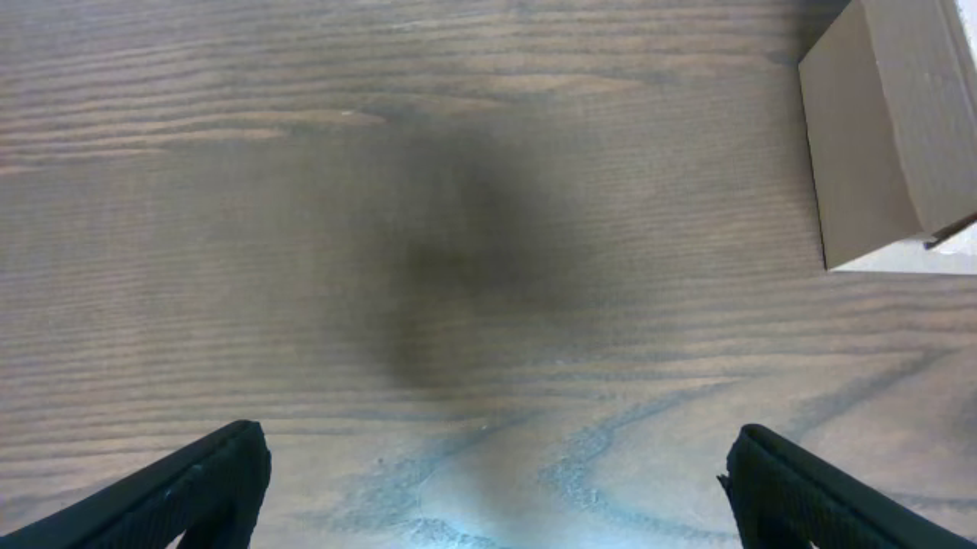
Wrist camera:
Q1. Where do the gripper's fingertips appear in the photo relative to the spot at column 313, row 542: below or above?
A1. above

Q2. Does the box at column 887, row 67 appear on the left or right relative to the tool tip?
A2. right

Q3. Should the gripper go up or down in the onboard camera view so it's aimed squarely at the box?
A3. up

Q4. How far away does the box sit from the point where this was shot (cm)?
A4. roughly 22.7 cm

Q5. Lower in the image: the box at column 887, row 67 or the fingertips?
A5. the fingertips

